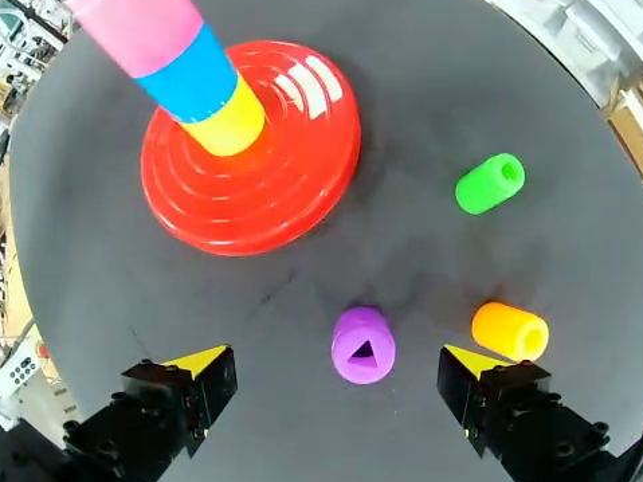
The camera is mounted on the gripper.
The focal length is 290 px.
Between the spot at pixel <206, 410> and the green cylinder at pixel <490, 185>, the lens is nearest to the spot at pixel <206, 410>.
